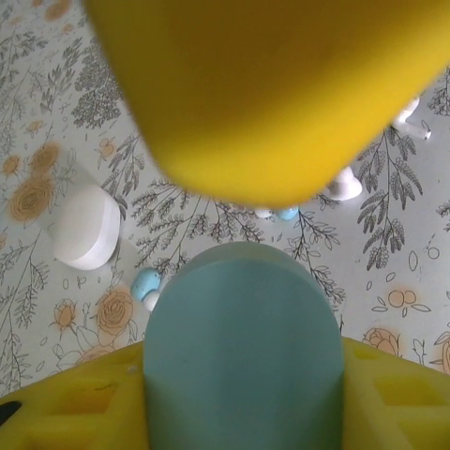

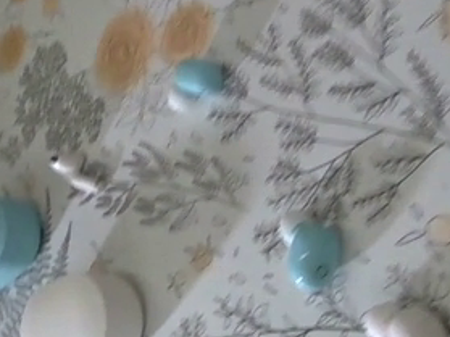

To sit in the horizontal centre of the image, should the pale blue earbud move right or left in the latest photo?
left
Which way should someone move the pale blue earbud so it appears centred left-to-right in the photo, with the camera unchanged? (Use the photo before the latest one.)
right
